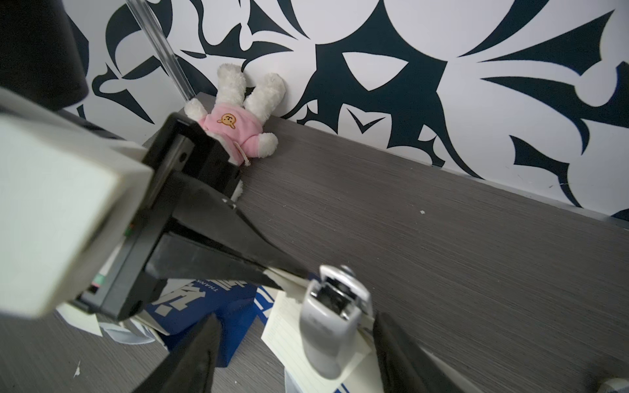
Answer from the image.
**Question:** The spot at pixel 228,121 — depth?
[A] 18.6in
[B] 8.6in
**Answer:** A

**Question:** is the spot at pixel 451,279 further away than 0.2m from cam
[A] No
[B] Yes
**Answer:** B

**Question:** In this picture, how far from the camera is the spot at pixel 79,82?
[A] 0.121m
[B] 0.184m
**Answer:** A

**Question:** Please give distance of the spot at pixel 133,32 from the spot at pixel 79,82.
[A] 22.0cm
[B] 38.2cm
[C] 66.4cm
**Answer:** C

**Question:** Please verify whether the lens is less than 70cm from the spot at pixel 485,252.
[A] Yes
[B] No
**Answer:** A

